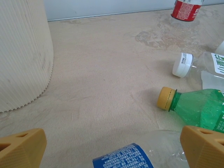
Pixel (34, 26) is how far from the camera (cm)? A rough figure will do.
15
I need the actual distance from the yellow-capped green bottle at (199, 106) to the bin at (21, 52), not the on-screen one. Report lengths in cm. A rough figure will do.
21
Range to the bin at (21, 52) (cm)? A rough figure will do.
14
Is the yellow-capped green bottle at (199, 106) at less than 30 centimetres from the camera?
Yes.
